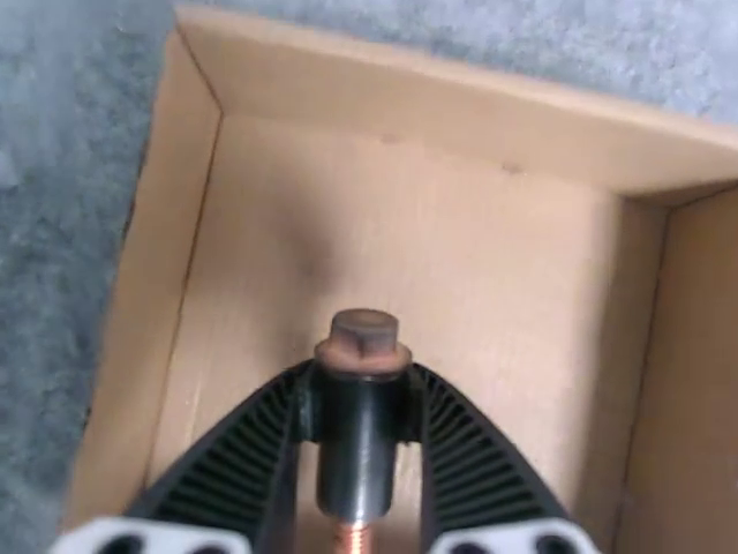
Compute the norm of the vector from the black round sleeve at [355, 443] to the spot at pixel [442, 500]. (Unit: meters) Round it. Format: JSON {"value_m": 0.03}
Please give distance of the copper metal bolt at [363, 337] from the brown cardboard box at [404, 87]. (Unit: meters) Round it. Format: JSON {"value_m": 0.06}
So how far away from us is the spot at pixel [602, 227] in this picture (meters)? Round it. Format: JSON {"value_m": 0.17}
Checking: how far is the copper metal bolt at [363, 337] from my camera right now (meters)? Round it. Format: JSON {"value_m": 0.11}
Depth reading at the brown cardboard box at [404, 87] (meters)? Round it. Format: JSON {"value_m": 0.13}
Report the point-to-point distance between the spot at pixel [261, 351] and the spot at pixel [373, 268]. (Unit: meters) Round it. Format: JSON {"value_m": 0.04}
